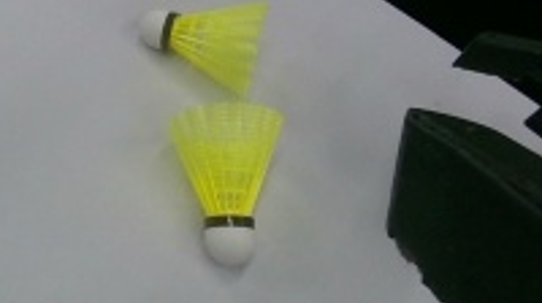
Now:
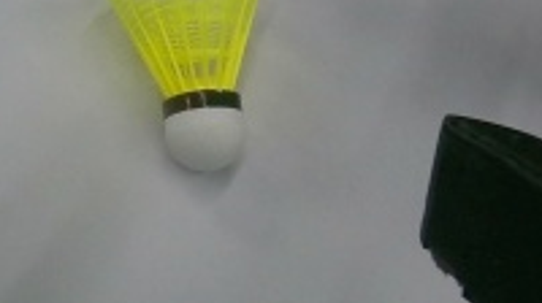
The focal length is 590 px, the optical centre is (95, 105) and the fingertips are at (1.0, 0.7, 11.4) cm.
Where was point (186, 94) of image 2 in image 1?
[220, 216]
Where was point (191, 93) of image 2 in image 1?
[223, 215]
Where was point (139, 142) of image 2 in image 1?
[185, 241]
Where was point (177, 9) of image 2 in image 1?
[219, 162]
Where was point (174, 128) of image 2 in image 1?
[210, 236]
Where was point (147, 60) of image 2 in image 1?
[197, 189]
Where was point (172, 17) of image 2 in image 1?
[215, 167]
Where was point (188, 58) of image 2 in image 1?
[223, 192]
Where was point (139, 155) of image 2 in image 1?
[184, 251]
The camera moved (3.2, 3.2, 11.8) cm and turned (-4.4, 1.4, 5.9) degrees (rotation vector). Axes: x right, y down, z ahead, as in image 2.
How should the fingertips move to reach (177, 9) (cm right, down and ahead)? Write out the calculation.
Match in image 1: (219, 162)
Lens distortion: small
With the camera's turn undone = (219, 162) rotated by (4.4, -1.4, -5.9) degrees = (206, 104)
Shift in y = 104 - 9 = 95 px
Pixels from centre = 104 - 105 = -1 px
Depth = (focal length × move down - pixels from centre × move ahead) / shift = (590 × 3.2 - (-1) × 11.8) / 95 = (1888 - (-11.8)) / 95 = 1899.8 / 95 = 20.0 cm
Right of the camera = (x - centre x) × depth / focal length = (177 - 95) × 20.0 / 590 = 2.8 cm
Down from the camera = (y - centre y) × depth / focal length = (9 - 105) × 20.0 / 590 = -3.3 cm
Offset = (right, down, depth) - fingertips = (2.8, -3.3, 20.0) - (1.0, 0.7, 11.4) = (1.8, -4.0, 8.6) cm
If I closed now, would that point be between the fingertips? no
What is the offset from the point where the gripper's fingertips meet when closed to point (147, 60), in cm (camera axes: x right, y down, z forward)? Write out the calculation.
Match in image 1: (197, 189)
Lens distortion: small
With the camera's turn undone = (197, 189) rotated by (4.4, -1.4, -5.9) degrees = (187, 133)
Shift in y = 133 - 60 = 73 px
Pixels from centre = 133 - 105 = 28 px
Depth = (focal length × move down - pixels from centre × move ahead) / shift = (590 × 3.2 - 28 × 11.8) / 73 = (1888 - 330.4) / 73 = 1557.6 / 73 = 21.3 cm
Right of the camera = (x - centre x) × depth / focal length = (147 - 95) × 21.3 / 590 = 1.9 cm
Down from the camera = (y - centre y) × depth / focal length = (60 - 105) × 21.3 / 590 = -1.6 cm
Offset = (right, down, depth) - fingertips = (1.9, -1.6, 21.3) - (1.0, 0.7, 11.4) = (0.9, -2.3, 9.9) cm
If I closed now, would that point be between the fingertips? no
